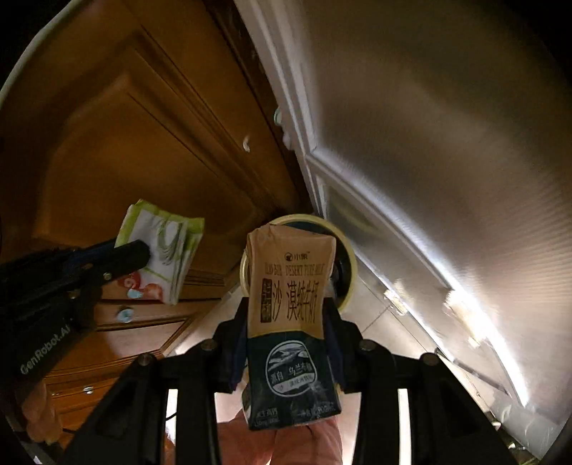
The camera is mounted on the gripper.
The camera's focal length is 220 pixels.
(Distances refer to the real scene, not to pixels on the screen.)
direct distance pixel 271,322–pixel 106,308: 31.8 centimetres
estimated depth of the bin: 38.8 centimetres
pixel 159,130 z distance from camera: 16.0 centimetres
